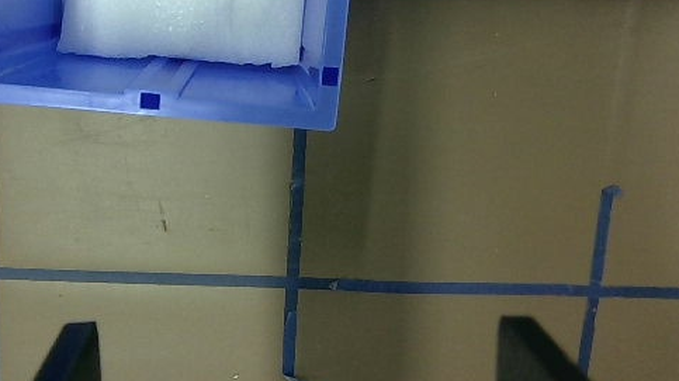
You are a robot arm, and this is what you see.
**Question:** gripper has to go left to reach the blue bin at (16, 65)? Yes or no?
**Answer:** yes

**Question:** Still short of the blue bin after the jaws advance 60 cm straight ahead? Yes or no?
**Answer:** no

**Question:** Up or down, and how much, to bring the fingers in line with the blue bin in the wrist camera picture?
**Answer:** up: 5.3 cm

